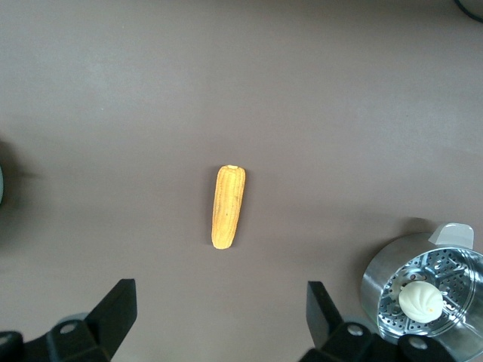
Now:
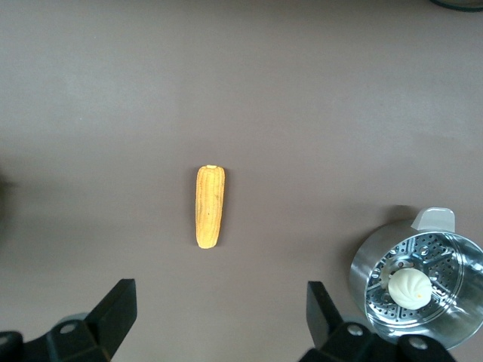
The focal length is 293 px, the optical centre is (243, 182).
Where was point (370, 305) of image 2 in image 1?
[380, 315]
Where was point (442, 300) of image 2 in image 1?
[451, 314]
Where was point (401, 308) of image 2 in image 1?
[410, 320]
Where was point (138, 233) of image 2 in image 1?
[152, 229]
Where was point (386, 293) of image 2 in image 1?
[396, 305]
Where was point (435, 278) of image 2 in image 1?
[445, 293]
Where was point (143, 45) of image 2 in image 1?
[171, 38]
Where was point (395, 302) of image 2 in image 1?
[405, 314]
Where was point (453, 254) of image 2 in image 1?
[466, 270]
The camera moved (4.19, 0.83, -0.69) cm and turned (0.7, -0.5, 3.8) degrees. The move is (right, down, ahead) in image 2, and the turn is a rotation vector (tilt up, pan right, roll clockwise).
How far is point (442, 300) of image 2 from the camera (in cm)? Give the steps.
In image 1: (451, 314)
Lens distortion: small
Corrected for the turn = (451, 314) rotated by (-0.7, 0.5, -3.8) degrees = (465, 305)
Disparity in x = 465 - 442 = 23 px
Pixels from centre = 465 - 243 = 222 px
Depth = (focal length · move right - pixels from centre · move ahead) / disparity = (293 · 4.19 - 222 · (-0.69)) / 23 = (1227.67 - (-153.18)) / 23 = 1380.85 / 23 = 60.0 cm
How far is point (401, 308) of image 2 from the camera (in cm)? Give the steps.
In image 1: (410, 320)
Lens distortion: small
Corrected for the turn = (410, 320) rotated by (-0.7, 0.5, -3.8) degrees = (423, 314)
Disparity in x = 423 - 401 = 22 px
Pixels from centre = 423 - 243 = 180 px
Depth = (focal length · move right - pixels from centre · move ahead) / disparity = (293 · 4.19 - 180 · (-0.69)) / 22 = (1227.67 - (-124.2)) / 22 = 1351.87 / 22 = 61.4 cm
